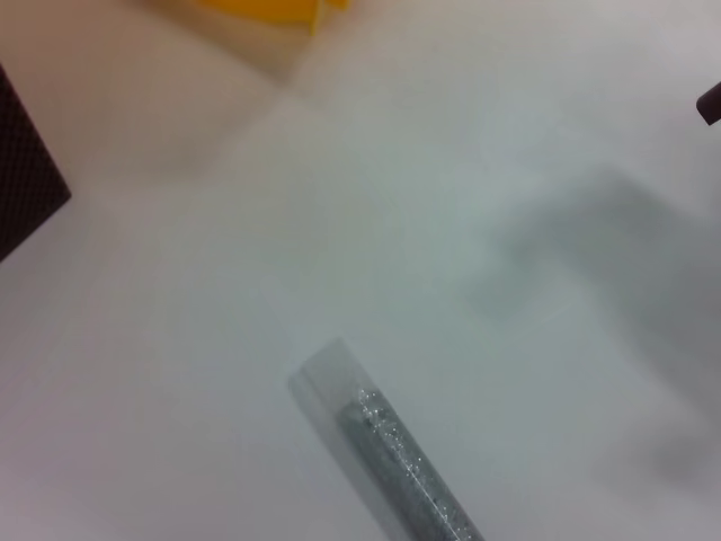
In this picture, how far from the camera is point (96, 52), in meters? About 0.224 m.
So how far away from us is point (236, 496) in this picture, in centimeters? About 19.6 cm.
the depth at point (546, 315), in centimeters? About 22.8 cm.
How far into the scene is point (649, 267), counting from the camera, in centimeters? About 24.0 cm.
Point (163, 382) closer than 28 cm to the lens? Yes.
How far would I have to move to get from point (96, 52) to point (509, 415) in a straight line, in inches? About 6.9 in.
